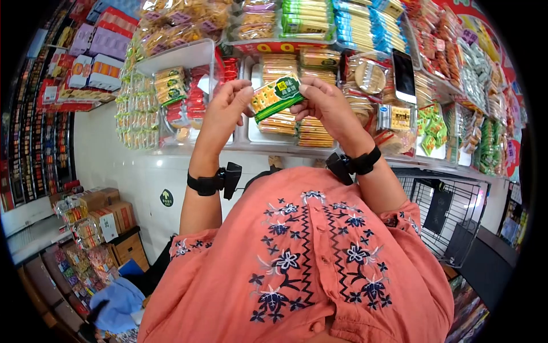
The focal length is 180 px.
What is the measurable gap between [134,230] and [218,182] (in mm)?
2094

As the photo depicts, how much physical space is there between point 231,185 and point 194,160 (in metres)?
0.089

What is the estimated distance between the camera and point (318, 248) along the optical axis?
0.177 meters

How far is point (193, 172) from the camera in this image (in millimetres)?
284

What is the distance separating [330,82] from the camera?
0.453 meters

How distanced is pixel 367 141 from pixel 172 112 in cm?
59.1

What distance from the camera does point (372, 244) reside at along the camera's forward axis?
0.551 feet

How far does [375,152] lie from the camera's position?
0.267 meters

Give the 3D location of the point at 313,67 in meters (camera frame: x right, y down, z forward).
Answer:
(0.146, -0.299, 0.435)

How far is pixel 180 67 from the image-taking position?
431mm

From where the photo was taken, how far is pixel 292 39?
1.141ft

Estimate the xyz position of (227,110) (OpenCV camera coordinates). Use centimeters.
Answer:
(-5.8, -9.5, 26.7)

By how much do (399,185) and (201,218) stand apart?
38.4 centimetres

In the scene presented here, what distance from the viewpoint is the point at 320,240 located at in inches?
7.36

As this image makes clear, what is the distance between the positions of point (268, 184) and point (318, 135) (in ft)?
0.804

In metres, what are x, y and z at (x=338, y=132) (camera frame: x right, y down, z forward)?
(0.130, -0.065, 0.281)

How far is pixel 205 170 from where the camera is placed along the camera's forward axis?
285 mm

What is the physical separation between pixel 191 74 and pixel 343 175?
54.8cm
